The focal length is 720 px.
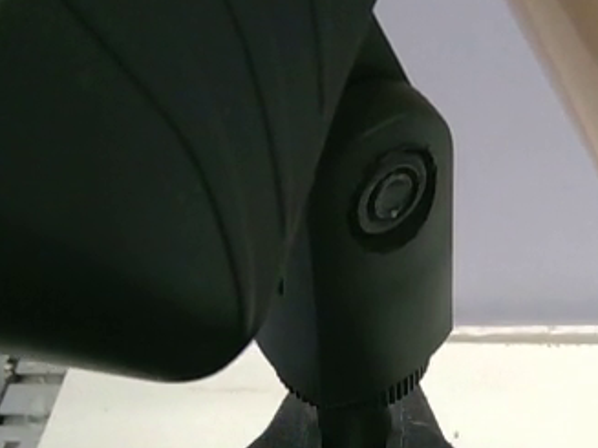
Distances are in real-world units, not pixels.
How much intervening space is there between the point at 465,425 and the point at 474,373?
0.120ft

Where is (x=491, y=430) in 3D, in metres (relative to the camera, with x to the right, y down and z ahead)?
(0.105, 0.113, 0.374)

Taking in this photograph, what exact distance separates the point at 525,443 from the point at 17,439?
0.939 ft

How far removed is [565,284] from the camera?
0.414 metres

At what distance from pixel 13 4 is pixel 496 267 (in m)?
0.390

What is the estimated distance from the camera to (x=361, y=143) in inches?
2.94

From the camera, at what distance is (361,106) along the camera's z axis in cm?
7.5

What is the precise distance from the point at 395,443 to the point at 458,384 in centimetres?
31.4

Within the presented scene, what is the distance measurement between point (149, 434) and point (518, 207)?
236 millimetres

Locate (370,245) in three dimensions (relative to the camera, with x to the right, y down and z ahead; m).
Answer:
(0.008, 0.003, 0.082)

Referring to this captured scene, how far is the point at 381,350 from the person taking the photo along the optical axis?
9.2cm

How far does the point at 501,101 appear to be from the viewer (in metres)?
0.340

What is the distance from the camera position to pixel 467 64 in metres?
0.330

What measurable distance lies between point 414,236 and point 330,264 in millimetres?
10

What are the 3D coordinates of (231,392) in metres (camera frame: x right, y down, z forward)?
(-0.038, 0.097, 0.411)

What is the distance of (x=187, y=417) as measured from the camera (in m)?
0.399

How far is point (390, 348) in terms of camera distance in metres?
0.092

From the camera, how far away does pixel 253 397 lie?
1.333 ft

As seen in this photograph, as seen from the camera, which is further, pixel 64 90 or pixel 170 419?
pixel 170 419
